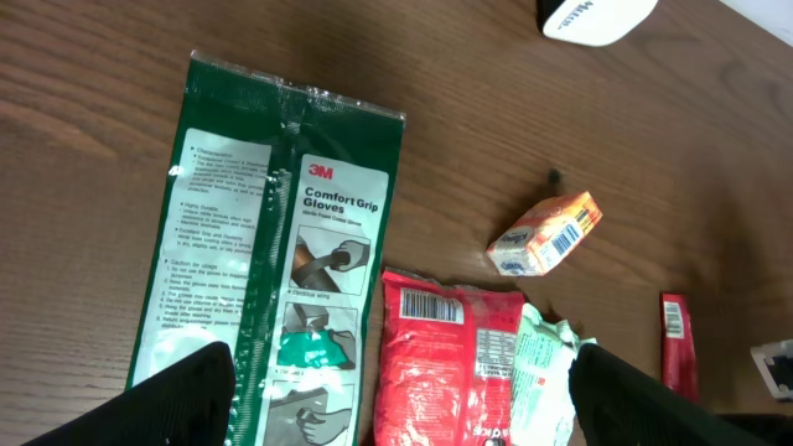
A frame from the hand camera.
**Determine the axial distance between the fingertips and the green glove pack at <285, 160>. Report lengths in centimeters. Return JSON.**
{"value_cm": 17.5}

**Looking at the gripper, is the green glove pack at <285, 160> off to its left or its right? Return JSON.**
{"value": "left"}

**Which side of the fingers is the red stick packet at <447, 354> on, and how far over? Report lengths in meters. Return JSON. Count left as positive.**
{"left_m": -0.032}

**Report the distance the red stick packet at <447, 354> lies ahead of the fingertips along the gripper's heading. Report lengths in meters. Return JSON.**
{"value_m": 0.128}

